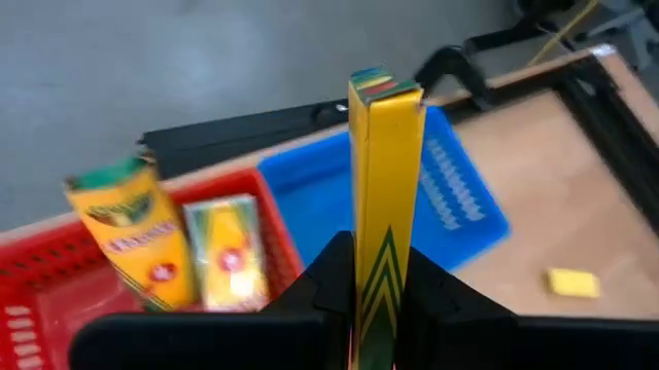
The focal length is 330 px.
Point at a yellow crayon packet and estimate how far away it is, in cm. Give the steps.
Location: (220, 219)
Edge pixels: (195, 261), (263, 250)
Apparent span = √((263 − 195)² + (261 − 250)²) = 69 px
True span ≈ 3.6 cm
Depth = focal length × true span / apparent span = 330 × 3.6 / 69 = 17.2 cm
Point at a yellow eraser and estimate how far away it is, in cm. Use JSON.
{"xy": [573, 283], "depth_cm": 30.1}
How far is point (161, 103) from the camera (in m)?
1.099
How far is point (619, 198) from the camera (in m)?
0.370
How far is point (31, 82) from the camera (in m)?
1.005
